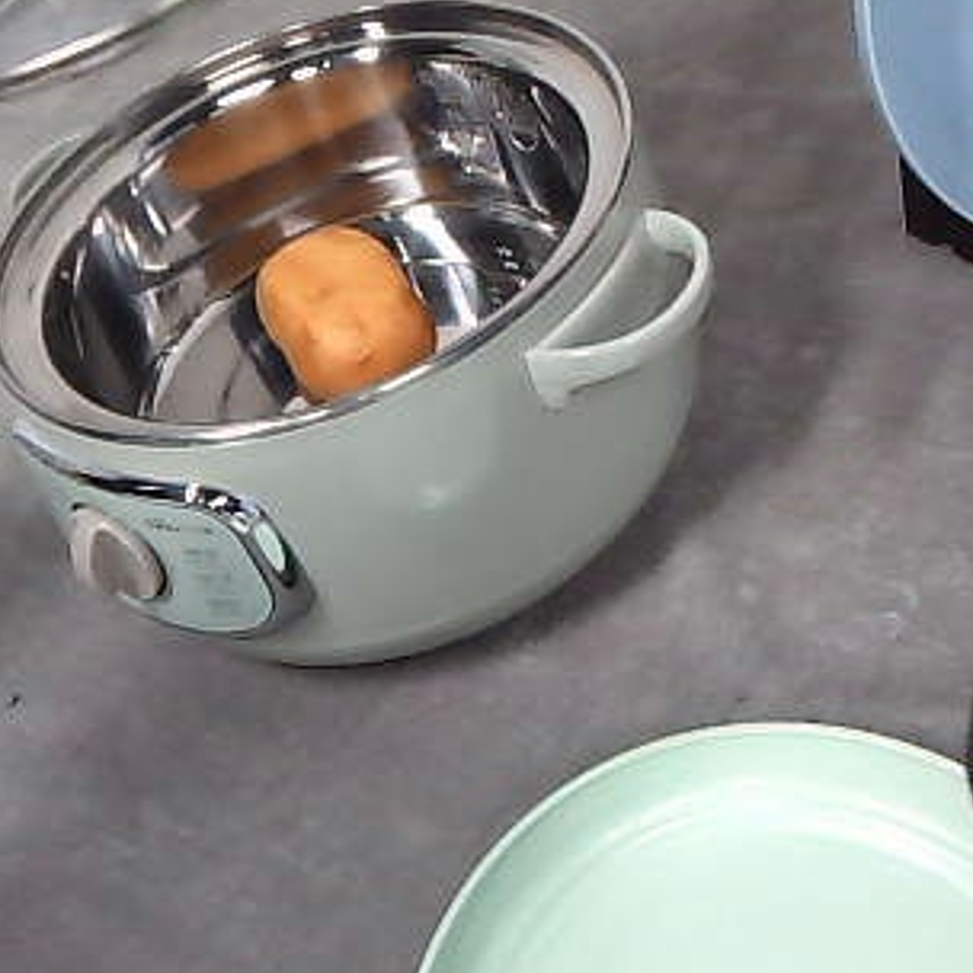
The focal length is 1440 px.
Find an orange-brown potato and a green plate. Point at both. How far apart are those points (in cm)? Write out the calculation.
Orange-brown potato: pixel (350, 324), depth ≈ 51.3 cm
Green plate: pixel (734, 948), depth ≈ 40.6 cm
Offset in the image plane ≈ 21.2 cm
Depth offset = 51.3 - 40.6 = 10.7 cm
Straight-line distance = √(offset in the image plane² + depth offset²) = √(21.2² + 10.7²) = 23.7 cm
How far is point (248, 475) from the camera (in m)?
0.433
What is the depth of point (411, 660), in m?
0.518
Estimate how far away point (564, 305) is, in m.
0.443
